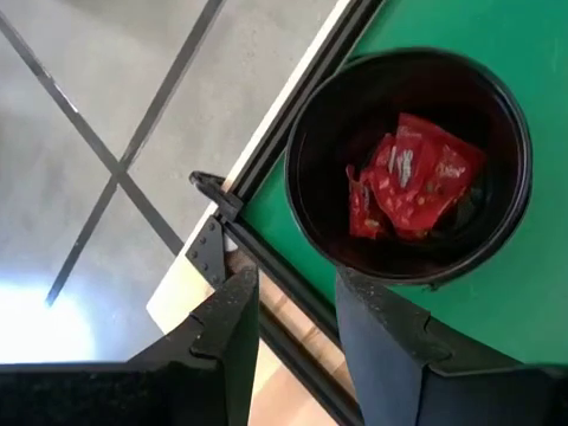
[request] How far ahead of the fingertips is the black bowl at (497, 225), measured along the gripper's pointing direction? A rough figure will do. Tell me briefly.
[reply] Approx. 0.10 m.
[request] Gripper needs to go left or right to reach the black bowl at (497, 225)? Tell me briefly.
[reply] Hmm, right.
